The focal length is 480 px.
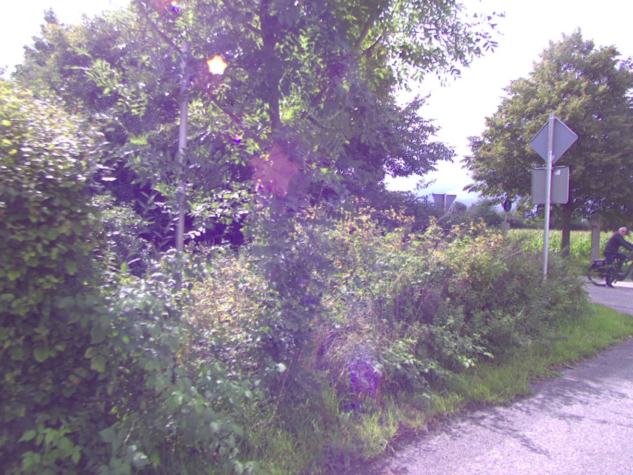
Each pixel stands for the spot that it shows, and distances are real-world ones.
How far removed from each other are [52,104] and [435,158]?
11.0 metres

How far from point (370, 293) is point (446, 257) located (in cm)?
96

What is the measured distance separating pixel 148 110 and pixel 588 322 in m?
7.53

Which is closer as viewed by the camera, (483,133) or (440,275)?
(440,275)

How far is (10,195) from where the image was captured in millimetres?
2205

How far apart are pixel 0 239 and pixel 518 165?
2175 centimetres

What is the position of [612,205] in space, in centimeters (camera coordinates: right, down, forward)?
(1343, -142, 2289)

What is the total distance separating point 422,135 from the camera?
518 inches

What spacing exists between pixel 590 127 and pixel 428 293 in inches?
723

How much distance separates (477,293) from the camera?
5.71 metres

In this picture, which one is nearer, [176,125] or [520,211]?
[176,125]

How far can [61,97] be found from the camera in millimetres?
3160

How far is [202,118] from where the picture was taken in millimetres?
4537

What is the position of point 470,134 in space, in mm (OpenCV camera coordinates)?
(7388, -4813, 23733)

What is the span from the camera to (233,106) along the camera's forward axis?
327 cm

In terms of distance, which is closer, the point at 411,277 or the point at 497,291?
the point at 411,277

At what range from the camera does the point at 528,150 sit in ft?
69.5

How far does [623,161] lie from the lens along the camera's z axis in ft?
63.7

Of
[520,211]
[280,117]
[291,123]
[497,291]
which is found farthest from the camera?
[520,211]

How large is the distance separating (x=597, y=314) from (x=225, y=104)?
8358mm

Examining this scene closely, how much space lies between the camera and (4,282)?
2.21 m

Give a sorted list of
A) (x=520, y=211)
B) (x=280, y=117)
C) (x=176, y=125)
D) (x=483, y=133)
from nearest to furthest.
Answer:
1. (x=280, y=117)
2. (x=176, y=125)
3. (x=483, y=133)
4. (x=520, y=211)

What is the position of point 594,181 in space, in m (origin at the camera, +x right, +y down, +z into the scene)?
(11.02, -2.13, 19.90)
